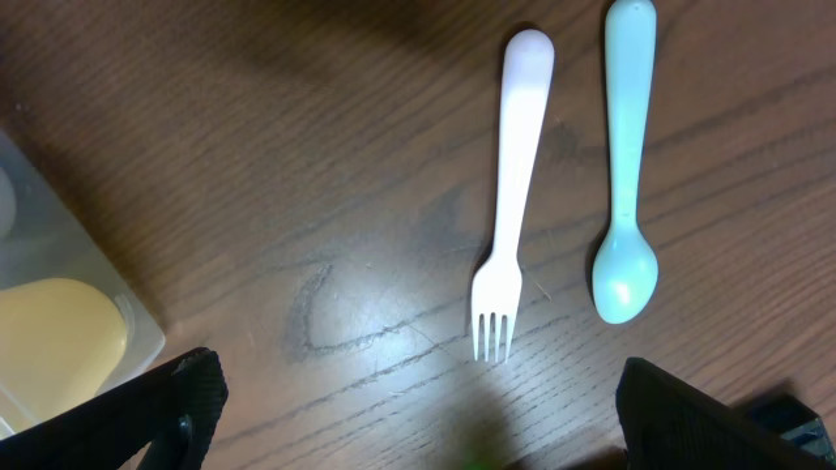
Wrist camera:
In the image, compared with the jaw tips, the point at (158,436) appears lower.
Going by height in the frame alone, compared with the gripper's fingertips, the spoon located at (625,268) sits higher.
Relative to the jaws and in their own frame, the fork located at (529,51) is 5.0 centimeters to the right, 6.7 centimeters up and 12.9 centimeters forward.
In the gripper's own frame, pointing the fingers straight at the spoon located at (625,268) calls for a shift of 10.5 centimeters to the right and 3.3 centimeters down.
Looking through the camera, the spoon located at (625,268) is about 21.1 centimeters away.
